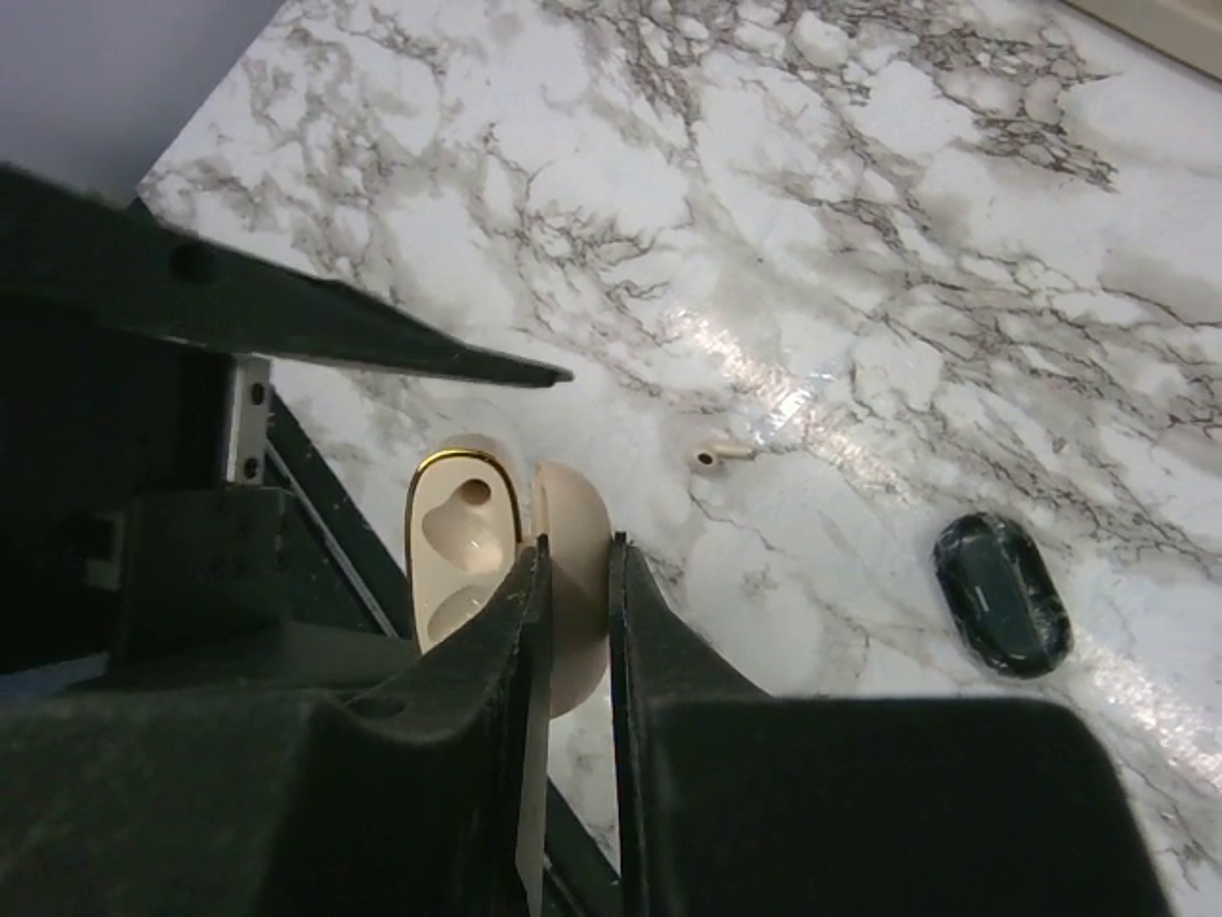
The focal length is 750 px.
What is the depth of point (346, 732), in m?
0.040
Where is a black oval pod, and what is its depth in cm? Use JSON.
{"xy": [999, 591], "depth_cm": 29.0}
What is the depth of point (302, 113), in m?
0.535
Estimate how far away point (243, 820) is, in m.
0.032
